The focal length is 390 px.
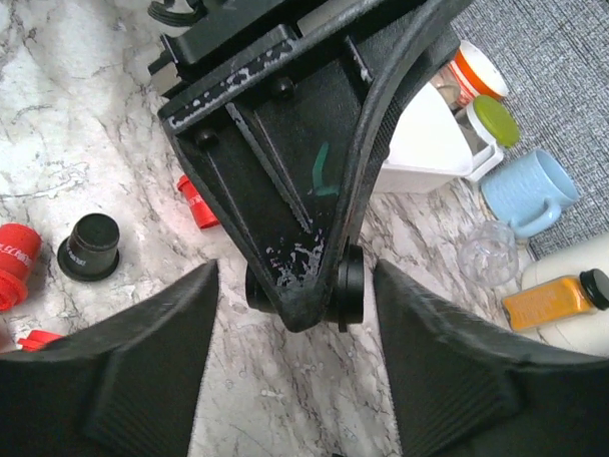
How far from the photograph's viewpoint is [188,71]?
123 millimetres

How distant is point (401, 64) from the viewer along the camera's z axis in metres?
0.109

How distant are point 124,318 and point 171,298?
15mm

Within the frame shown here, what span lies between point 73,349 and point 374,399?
11.92 inches

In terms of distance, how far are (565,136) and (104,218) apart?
2.133 ft

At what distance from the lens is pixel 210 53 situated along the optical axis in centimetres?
11.8

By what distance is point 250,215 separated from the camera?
13.3 centimetres

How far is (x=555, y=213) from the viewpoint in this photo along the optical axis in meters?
0.492

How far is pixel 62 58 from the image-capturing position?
0.323 meters

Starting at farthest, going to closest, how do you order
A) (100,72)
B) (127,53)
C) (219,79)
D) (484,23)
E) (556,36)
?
(484,23) → (556,36) → (127,53) → (100,72) → (219,79)

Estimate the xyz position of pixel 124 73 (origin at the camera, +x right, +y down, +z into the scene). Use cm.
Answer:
(-16.1, -13.9, 34.9)

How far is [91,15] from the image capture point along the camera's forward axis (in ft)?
1.179

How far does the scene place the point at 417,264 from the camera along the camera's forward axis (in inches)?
17.27

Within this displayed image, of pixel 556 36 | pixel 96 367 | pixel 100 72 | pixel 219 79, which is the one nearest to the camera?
pixel 96 367

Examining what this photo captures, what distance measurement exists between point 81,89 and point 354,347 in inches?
12.37

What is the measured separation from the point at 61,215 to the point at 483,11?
0.736 m

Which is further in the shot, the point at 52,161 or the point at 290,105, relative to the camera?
the point at 52,161

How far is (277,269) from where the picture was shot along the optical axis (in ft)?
0.440

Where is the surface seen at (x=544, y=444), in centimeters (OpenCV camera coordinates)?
(3.3, 2.9, 5.3)

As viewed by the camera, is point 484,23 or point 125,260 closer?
point 125,260

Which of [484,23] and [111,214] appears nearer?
[111,214]

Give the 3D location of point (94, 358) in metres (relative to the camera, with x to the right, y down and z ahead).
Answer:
(-0.034, 0.021, 0.062)

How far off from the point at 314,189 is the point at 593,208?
61.8 centimetres
